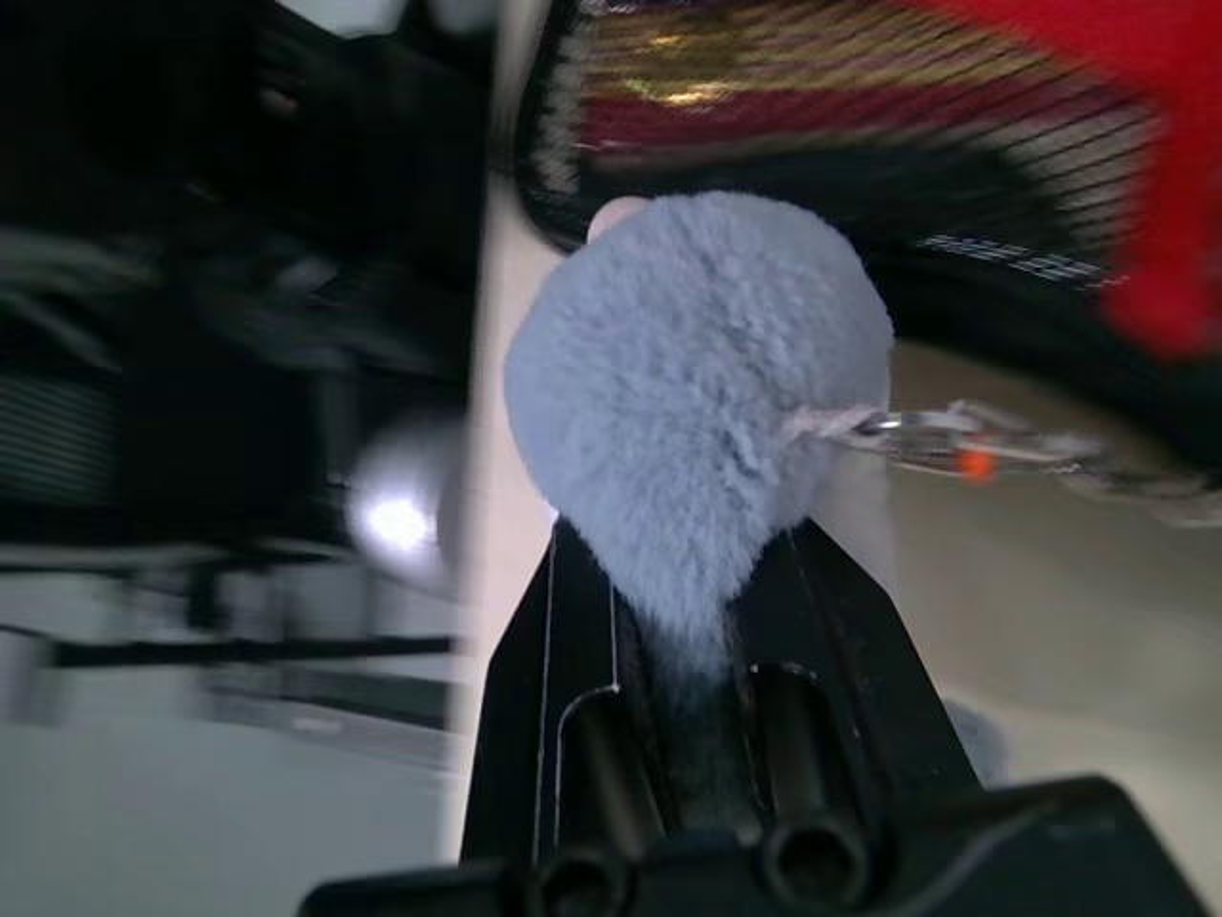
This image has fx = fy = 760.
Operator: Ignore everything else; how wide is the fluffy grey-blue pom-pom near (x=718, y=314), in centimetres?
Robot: Close to 3 centimetres.
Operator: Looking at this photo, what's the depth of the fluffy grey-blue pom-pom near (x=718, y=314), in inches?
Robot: 3 inches or so.
